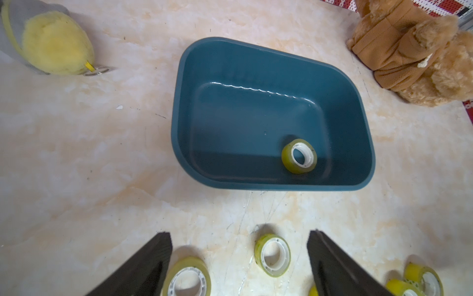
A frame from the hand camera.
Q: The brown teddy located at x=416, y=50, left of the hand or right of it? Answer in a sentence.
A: Horizontally, the brown teddy located at x=416, y=50 is offset from the gripper to the right.
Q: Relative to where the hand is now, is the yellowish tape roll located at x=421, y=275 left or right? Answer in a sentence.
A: With respect to the fingers, the yellowish tape roll located at x=421, y=275 is located on the right.
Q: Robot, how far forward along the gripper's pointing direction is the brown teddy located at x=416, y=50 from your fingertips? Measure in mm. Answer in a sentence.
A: The forward offset of the brown teddy located at x=416, y=50 from the gripper's fingertips along the gripper's pointing direction is 252mm.
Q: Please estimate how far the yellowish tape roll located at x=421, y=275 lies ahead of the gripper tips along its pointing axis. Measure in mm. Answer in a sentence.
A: Moving straight along its axis, the tool tip reaches the level of the yellowish tape roll located at x=421, y=275 after 72mm.
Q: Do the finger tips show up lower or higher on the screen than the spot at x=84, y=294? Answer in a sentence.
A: In the camera image, the finger tips appear higher than the spot at x=84, y=294.
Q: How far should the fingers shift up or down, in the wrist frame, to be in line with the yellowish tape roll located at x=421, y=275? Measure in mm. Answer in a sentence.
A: The up/down offset of the yellowish tape roll located at x=421, y=275 from the tool axis, in the gripper's frame, is 178mm down.
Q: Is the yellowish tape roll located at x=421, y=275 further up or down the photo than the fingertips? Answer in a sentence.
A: In the photo, the yellowish tape roll located at x=421, y=275 appears further down.
